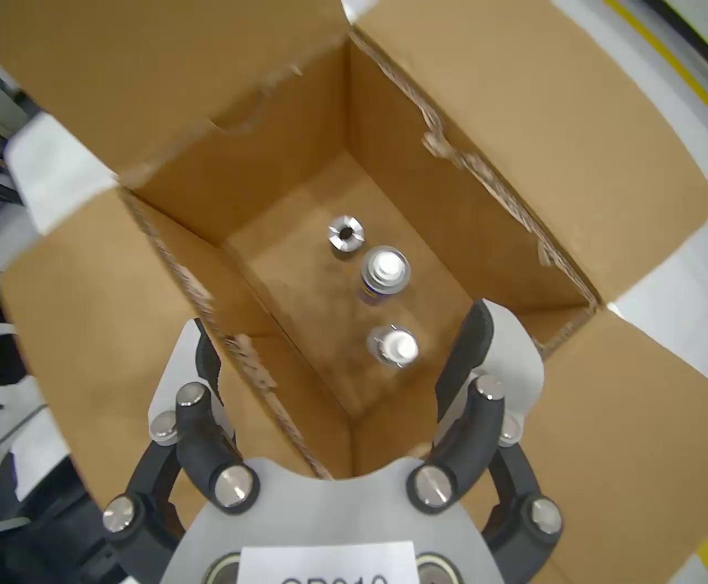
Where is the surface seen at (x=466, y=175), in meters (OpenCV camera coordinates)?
(0.100, -0.095, 0.202)

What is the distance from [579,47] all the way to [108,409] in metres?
0.425

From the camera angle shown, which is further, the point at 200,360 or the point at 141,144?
the point at 141,144

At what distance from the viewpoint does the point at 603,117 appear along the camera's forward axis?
17.2 centimetres

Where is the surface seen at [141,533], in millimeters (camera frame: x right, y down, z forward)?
(-49, 59, 64)

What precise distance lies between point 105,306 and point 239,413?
0.117 metres

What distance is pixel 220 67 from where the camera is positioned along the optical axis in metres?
0.191

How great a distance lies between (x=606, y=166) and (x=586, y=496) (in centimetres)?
21.8

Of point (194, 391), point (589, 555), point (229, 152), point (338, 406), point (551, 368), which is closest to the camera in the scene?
point (194, 391)

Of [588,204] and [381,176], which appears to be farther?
[381,176]

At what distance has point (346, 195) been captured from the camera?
1.162 ft

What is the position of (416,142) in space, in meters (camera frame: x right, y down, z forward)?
(0.068, -0.134, 0.226)

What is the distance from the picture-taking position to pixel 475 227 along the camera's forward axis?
0.769 feet

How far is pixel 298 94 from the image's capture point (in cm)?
23.9

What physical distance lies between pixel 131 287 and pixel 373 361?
0.826ft

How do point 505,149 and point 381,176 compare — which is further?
point 381,176

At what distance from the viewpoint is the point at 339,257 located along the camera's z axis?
336 mm

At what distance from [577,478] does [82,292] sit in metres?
0.335

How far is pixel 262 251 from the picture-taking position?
34.9cm

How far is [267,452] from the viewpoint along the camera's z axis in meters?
0.172

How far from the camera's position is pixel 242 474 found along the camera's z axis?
62mm

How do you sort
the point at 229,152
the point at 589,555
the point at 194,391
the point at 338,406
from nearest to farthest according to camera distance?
1. the point at 194,391
2. the point at 589,555
3. the point at 229,152
4. the point at 338,406

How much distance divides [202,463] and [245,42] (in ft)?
0.877
